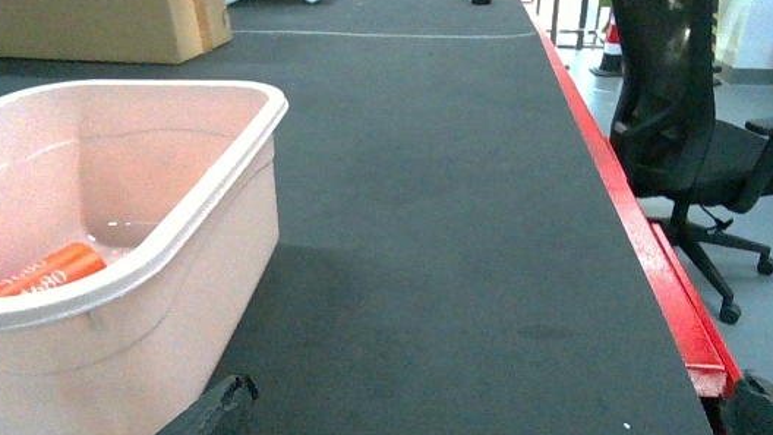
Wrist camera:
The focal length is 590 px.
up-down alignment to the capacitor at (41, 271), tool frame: Down: 15.5 cm.
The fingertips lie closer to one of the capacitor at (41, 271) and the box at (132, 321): the box.
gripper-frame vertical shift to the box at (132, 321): Down: 9.7 cm.
